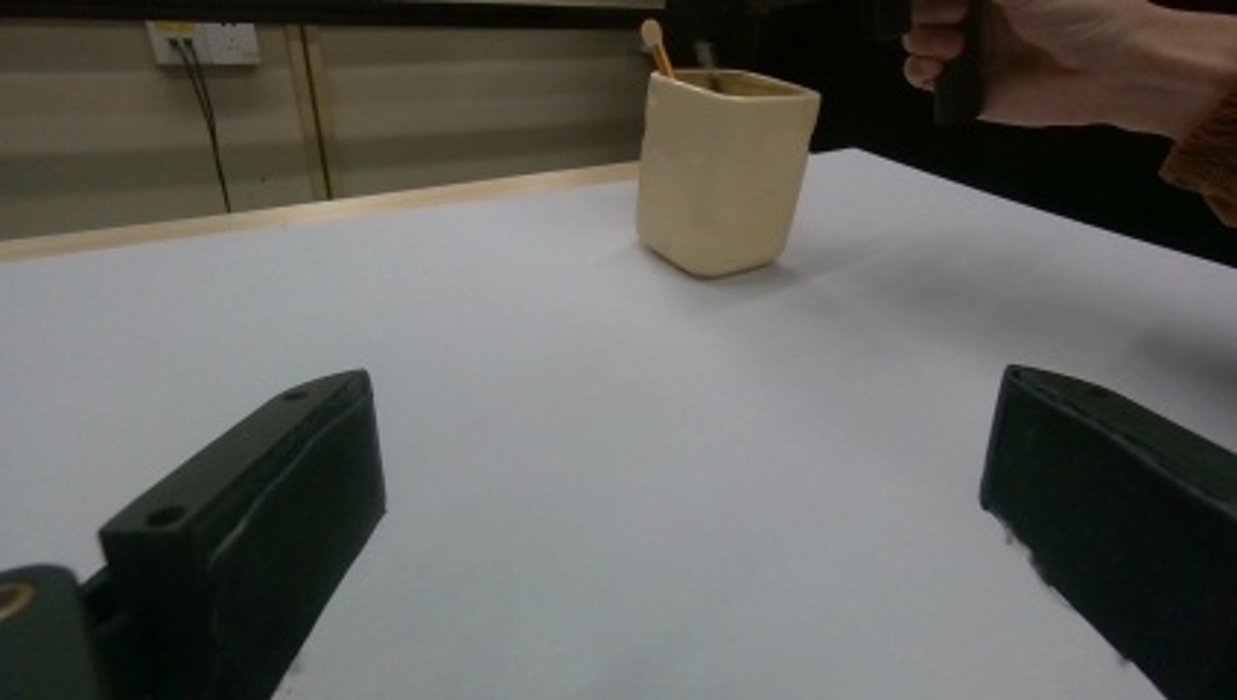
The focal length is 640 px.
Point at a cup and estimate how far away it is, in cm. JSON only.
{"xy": [727, 118], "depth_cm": 34.0}
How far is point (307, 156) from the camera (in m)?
1.397
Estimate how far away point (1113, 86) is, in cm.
32.4
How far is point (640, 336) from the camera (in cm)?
33.5
